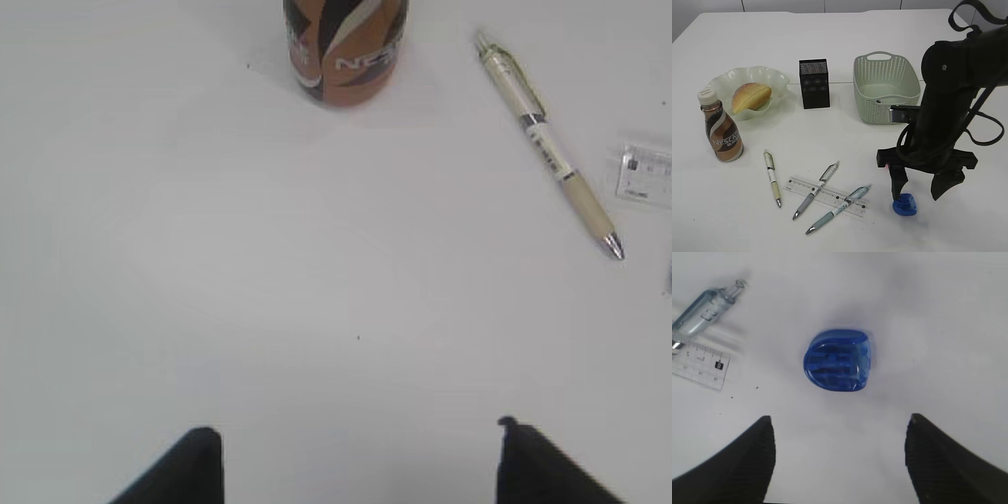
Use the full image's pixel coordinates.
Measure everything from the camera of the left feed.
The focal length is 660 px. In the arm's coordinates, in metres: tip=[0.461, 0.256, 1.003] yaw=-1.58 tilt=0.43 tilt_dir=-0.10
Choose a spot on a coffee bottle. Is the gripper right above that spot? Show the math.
Coffee bottle: pixel (346, 47)
Spot straight below the gripper: (337, 386)
Offset right in the picture ≈ 0.002 m
Offset up in the picture ≈ 0.154 m
Picture right, in the arm's axes = (cos(yaw), sin(yaw)) = (cos(-1.58), sin(-1.58)) = (-0.009, -1.000)
Picture up, in the arm's axes = (-sin(yaw), cos(yaw)) = (1.000, -0.009)
Move = offset right * picture right + offset up * picture up = 0.002 * (-0.009, -1.000) + 0.154 * (1.000, -0.009) = (0.154, -0.003) m
Target = tip + move = (0.461, 0.256) + (0.154, -0.003) = (0.615, 0.253) m
Distance to move = sqrt(0.154^2 + (-0.003)^2) = 0.154 m
Lined up (within 0.02 m)? 0.154 >= 0.02, so no
